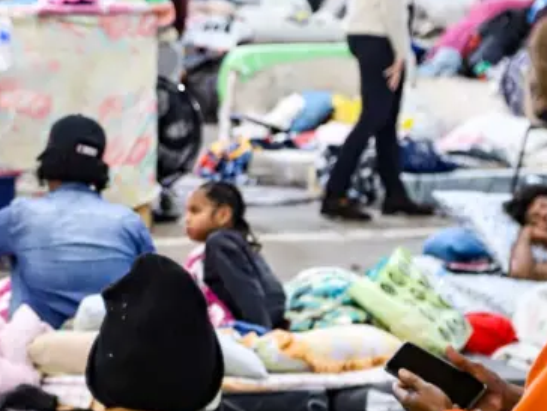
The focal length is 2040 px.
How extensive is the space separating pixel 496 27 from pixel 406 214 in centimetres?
636

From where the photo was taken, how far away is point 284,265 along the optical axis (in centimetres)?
959

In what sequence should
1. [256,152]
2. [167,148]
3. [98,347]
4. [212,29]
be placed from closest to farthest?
[98,347]
[167,148]
[256,152]
[212,29]

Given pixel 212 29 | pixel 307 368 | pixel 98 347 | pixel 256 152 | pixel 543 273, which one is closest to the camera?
pixel 98 347

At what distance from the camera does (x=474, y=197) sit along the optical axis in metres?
9.63

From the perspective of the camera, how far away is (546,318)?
7.59 metres

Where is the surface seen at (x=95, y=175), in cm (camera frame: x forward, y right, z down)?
(696, -61, -10)

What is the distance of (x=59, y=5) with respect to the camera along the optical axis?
31.6 feet

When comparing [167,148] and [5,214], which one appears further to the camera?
[167,148]

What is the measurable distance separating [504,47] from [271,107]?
2935 mm

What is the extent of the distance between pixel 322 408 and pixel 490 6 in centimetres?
1212

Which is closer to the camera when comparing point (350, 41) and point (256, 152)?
point (350, 41)

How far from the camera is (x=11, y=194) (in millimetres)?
9550

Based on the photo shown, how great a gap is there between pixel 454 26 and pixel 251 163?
6353 mm

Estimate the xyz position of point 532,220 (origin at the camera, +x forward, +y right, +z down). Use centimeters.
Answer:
(873, 109, 6)

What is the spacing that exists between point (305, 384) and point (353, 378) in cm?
20

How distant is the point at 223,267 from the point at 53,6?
2958mm

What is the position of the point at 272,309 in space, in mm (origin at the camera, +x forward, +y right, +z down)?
(7165, -3, 362)

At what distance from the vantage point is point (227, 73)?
15.1m

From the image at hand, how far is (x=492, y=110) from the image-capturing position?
14.8 meters

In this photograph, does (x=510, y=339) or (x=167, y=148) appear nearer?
(x=510, y=339)

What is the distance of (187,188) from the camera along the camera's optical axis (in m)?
12.2

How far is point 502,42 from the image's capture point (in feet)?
56.5
